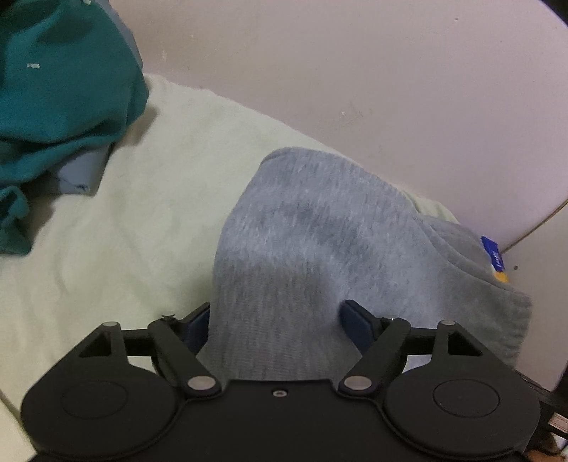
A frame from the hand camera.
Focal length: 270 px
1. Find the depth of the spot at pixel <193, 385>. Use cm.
It's 6.0 centimetres away.
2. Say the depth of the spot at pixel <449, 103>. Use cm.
Maybe 26.6 centimetres.
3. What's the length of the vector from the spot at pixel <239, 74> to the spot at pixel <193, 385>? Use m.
Roughly 0.398 metres.
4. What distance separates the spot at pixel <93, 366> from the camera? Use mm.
Maybe 58 millimetres.
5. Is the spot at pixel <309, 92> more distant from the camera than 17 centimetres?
yes
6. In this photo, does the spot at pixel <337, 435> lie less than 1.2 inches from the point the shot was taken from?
no
